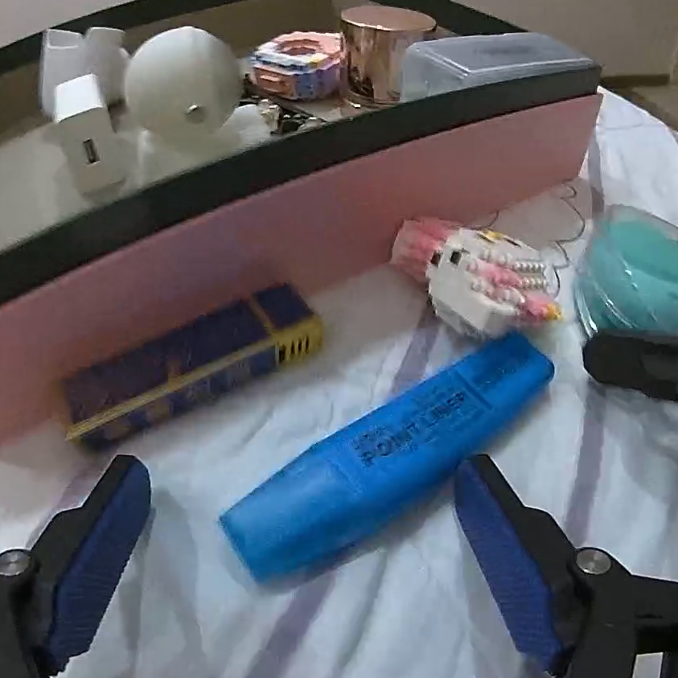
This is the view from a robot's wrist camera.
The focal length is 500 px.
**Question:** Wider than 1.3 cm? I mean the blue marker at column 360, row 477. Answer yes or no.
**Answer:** Yes

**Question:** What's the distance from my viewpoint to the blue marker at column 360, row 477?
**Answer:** Its depth is about 10.7 cm.

